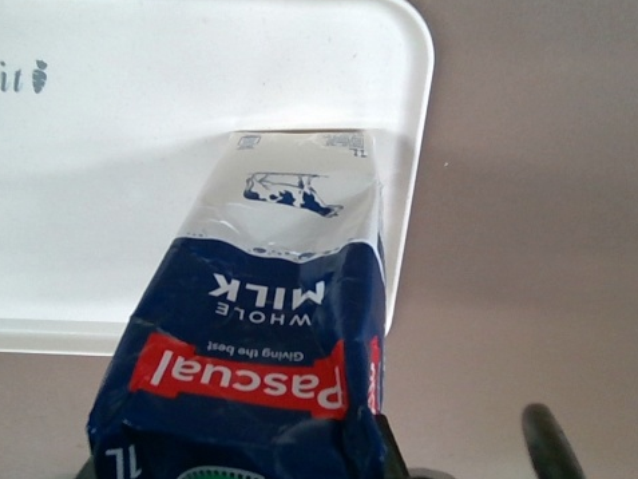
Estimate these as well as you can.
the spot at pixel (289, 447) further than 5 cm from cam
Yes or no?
yes

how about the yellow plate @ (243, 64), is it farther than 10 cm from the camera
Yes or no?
not found

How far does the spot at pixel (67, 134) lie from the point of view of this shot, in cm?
26.6

